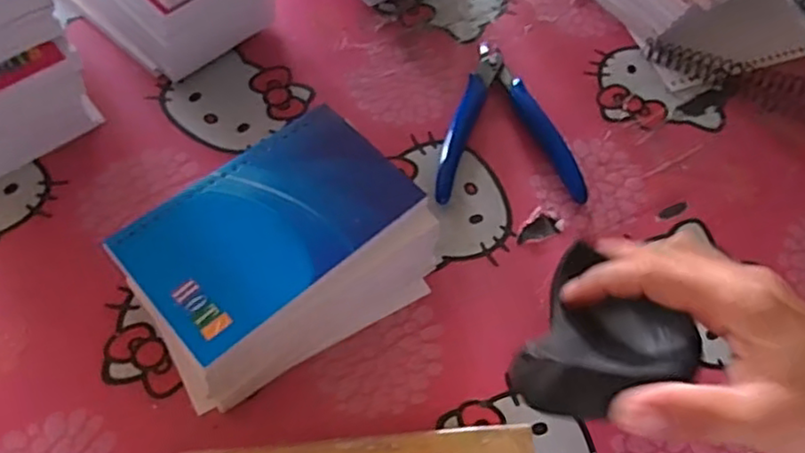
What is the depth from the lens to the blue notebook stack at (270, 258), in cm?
32.7
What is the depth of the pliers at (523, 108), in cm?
40.4
